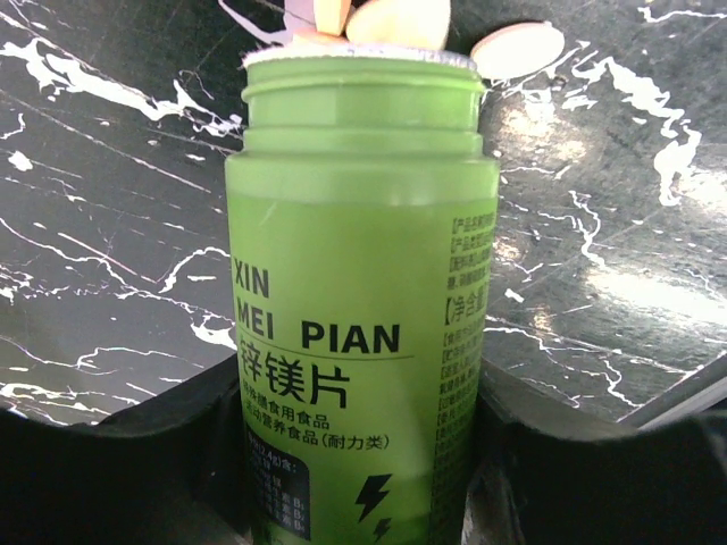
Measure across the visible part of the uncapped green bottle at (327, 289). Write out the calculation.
Actual span ≈ 4.5 cm
Opposite edges: (233, 289), (487, 289)
Apparent span = 487 - 233 = 254 px
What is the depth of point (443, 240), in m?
0.067
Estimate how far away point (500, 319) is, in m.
0.167
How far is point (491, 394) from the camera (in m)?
0.085
